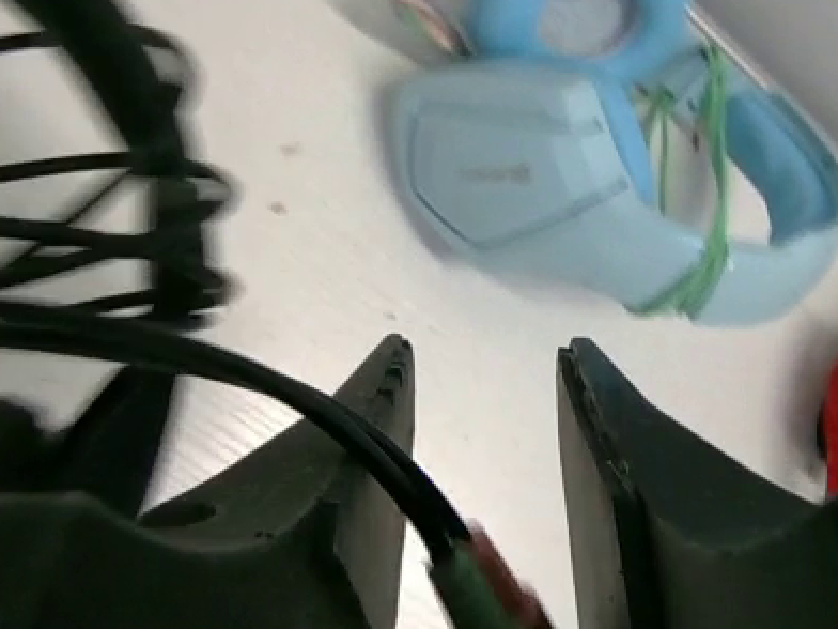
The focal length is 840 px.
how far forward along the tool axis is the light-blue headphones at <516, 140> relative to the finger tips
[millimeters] I'd say 158 mm.
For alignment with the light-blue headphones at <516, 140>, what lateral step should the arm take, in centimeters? 1.1 cm right, roughly.
